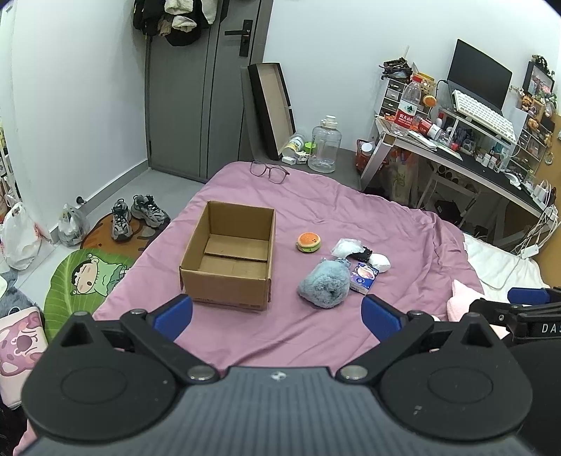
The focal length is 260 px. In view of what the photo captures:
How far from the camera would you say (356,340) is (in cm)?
43.7

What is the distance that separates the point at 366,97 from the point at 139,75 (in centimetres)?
136.3

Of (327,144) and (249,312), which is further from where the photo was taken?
(327,144)

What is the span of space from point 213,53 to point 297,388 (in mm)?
1547

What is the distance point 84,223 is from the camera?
109.6 centimetres

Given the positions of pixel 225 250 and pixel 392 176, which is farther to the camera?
pixel 392 176

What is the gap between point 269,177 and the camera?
2.790 feet

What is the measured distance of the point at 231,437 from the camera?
39mm

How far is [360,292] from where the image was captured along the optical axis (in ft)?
1.71

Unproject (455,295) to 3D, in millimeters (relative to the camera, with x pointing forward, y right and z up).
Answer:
(506, 425, -148)

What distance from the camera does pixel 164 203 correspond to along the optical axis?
4.766 feet

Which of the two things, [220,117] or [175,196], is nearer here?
[220,117]

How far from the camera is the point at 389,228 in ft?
2.40

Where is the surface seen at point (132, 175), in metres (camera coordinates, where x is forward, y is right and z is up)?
(1.562, -0.991, 0.397)

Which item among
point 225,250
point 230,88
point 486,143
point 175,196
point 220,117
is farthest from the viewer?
point 175,196

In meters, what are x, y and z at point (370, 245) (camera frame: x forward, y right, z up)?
(0.669, 0.249, -0.031)

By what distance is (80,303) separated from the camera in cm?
83.2

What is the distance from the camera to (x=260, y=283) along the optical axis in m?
0.42

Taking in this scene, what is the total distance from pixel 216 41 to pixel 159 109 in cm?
60.1

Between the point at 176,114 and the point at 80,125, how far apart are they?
623mm

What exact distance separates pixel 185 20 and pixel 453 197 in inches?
67.23

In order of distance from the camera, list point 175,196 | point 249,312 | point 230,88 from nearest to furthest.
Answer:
point 249,312, point 230,88, point 175,196

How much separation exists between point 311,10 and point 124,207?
53.21 inches
